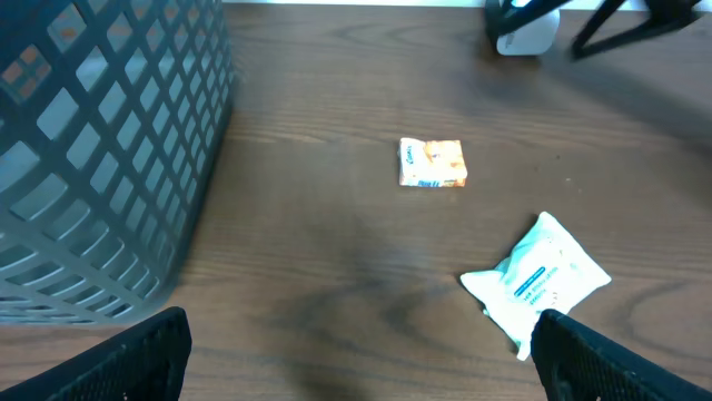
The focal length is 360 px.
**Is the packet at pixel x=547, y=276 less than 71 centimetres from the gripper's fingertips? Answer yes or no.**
Yes

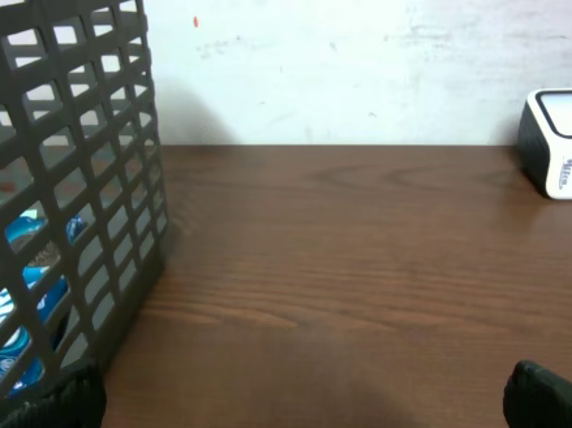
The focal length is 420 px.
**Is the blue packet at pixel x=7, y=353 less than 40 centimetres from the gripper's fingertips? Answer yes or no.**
Yes

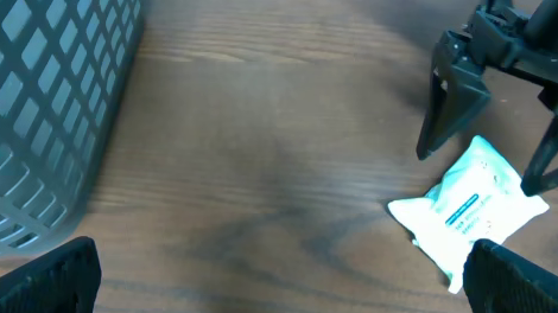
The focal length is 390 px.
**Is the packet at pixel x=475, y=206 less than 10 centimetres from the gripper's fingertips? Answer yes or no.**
No

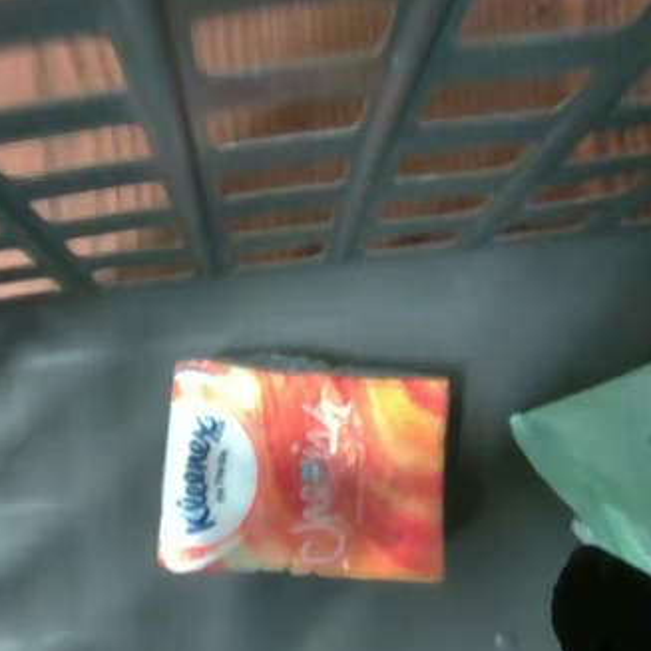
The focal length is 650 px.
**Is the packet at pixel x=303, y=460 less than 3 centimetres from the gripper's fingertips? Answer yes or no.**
No

